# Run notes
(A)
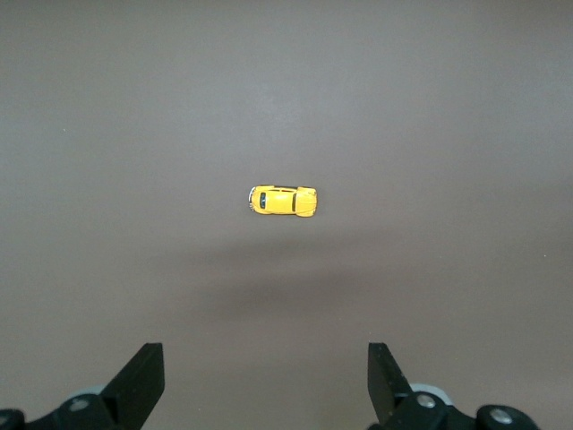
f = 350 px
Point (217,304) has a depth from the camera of 61 cm.
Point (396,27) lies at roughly 54 cm from the camera.
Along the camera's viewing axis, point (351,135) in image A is 57 cm out.
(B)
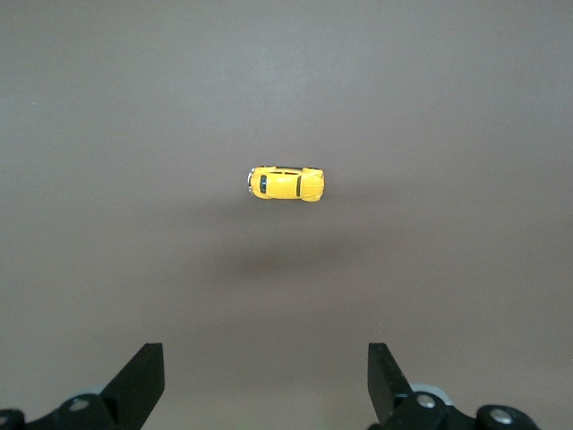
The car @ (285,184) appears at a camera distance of 49 cm.
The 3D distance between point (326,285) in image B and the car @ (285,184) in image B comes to 19 cm.
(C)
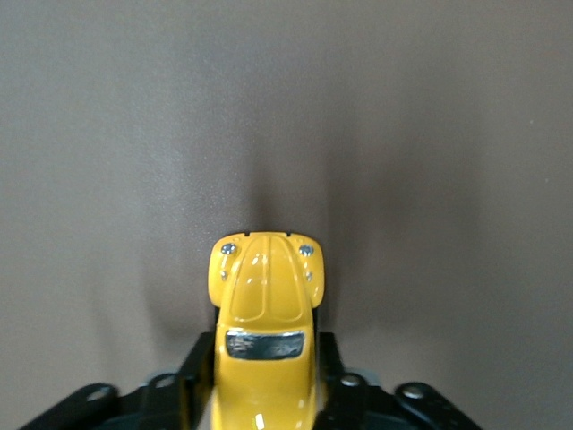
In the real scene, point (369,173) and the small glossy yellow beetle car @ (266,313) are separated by 7 cm, point to point.
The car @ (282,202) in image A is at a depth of 55 cm.
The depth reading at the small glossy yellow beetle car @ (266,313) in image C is 13 cm.
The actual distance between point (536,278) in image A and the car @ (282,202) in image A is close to 48 cm.
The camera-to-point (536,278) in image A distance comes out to 62 cm.
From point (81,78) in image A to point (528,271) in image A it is 82 cm.
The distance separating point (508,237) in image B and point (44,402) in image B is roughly 83 cm.
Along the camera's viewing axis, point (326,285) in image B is 56 cm out.
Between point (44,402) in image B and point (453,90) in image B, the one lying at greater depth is point (44,402) in image B.
